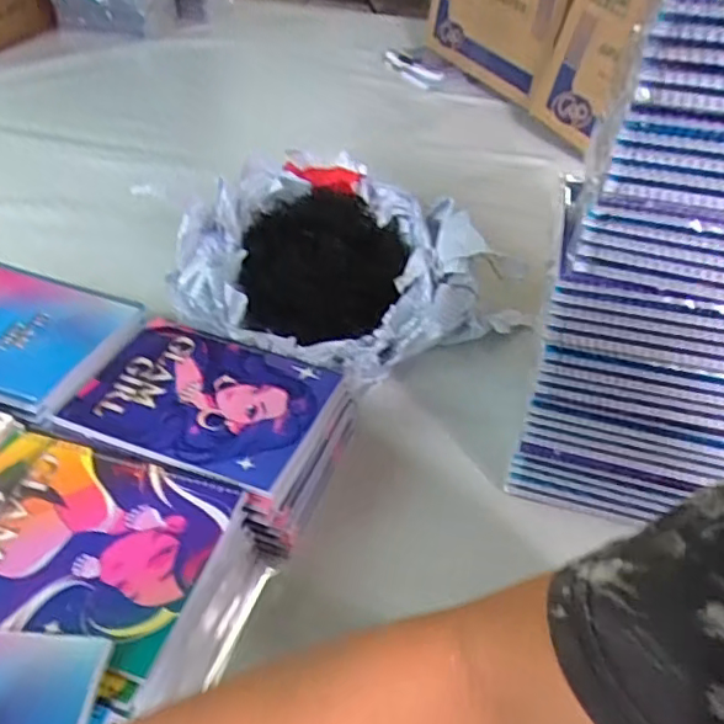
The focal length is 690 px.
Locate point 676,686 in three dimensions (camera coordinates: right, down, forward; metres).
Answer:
(0.096, 0.099, 0.209)

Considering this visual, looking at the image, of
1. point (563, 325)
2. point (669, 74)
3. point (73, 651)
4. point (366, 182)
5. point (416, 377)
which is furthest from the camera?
point (366, 182)

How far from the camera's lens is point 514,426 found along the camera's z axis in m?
0.67

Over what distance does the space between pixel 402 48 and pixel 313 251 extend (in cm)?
89.6

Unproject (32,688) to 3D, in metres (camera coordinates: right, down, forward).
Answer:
(-0.187, 0.185, 0.388)

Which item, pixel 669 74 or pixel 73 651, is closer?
pixel 669 74

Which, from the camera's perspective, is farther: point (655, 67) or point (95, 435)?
point (95, 435)

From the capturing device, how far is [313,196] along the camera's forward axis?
76.2 centimetres

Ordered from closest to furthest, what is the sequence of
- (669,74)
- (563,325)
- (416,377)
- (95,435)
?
(669,74) < (563,325) < (95,435) < (416,377)

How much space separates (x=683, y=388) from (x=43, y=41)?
148.2cm

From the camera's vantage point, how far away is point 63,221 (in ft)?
2.99

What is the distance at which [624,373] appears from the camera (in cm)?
50.0

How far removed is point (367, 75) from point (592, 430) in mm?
1109

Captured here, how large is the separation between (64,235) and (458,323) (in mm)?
535

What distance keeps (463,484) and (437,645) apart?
14.54 inches

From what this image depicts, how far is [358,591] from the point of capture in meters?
0.53

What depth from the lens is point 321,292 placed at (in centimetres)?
69.2

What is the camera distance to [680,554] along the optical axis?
0.22 meters

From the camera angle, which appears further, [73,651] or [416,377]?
[416,377]

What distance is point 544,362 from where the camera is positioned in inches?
20.21

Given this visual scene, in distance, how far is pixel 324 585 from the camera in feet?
1.76

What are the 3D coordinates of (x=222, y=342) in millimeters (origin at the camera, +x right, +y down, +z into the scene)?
(-130, -18, 636)

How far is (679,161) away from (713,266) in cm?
7.3
